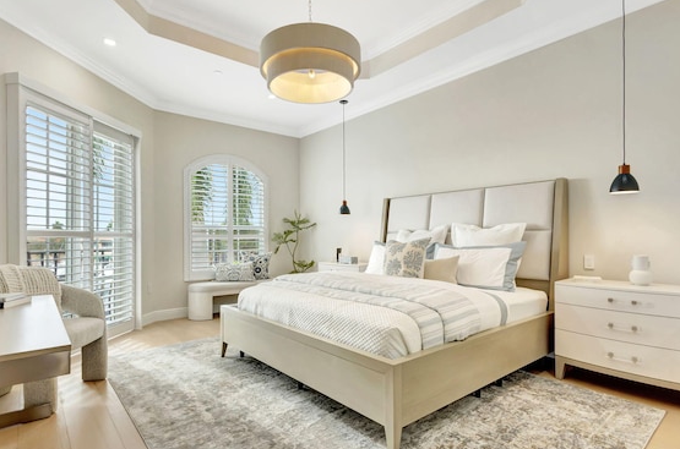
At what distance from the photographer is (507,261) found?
3081 millimetres

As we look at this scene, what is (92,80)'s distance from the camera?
12.2 ft

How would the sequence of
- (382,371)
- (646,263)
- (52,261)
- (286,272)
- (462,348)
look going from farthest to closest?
(286,272)
(52,261)
(646,263)
(462,348)
(382,371)

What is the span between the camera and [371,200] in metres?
4.98

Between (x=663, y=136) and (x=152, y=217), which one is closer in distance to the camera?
(x=663, y=136)

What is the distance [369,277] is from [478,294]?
0.87m

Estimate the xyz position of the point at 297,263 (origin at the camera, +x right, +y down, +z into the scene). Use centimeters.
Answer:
(-66, 60, 571)

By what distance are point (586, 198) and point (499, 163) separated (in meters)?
0.82

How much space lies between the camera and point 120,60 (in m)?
3.68

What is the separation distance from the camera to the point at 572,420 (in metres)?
2.22

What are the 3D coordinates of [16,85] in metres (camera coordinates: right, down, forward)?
(-2.49, -1.07, 2.83)

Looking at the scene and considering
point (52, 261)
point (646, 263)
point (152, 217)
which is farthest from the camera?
point (152, 217)

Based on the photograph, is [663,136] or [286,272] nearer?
[663,136]

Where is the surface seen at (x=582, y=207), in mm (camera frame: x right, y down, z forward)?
(1992, -140, 3151)

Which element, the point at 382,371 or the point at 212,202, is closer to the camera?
the point at 382,371

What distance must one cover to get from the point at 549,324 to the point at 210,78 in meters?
4.05

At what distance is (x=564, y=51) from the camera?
3247 millimetres

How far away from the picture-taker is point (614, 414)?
2.31 meters

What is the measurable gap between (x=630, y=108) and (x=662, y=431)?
221 centimetres

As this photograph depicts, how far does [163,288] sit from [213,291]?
651 millimetres

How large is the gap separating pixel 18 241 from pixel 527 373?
13.5 feet

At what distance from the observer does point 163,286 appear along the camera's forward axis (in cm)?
482

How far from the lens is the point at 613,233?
9.79 ft
